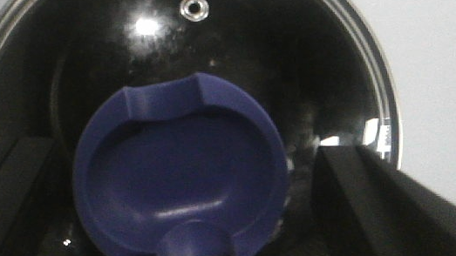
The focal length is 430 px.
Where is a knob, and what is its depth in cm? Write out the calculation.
Position in the image: (183, 178)
Opposite edges: (74, 199), (286, 158)
Size in the image = √((286 - 74)² + (199 - 158)²) = 216 px
Real size ≈ 5.9 cm
Distance = focal length × real size / size in the image = 430 × 5.9 / 216 = 11.7 cm
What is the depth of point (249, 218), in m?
0.121
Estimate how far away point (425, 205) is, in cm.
7.8
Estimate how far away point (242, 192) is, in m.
0.121
